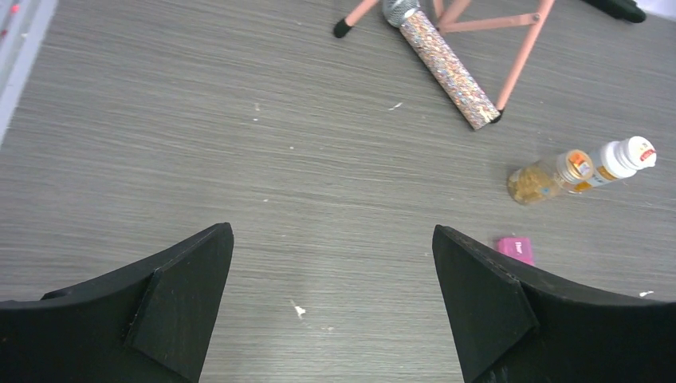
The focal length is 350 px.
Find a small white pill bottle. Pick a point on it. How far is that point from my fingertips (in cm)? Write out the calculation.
Where the fingertips would meet: at (330, 234), depth ≈ 14.9 cm
Small white pill bottle: at (627, 155), depth ≈ 41.5 cm
Ahead = object depth - fingertip depth = 41.5 - 14.9 = 26.6 cm
Right of the fingertips ≈ 35.7 cm
Down from the fingertips ≈ -6.2 cm
Distance = √(ahead² + right² + down²) = √(26.6² + 35.7² + (-6.2)²) = 44.9 cm
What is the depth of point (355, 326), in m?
0.379
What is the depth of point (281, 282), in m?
0.373
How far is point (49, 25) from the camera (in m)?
0.390
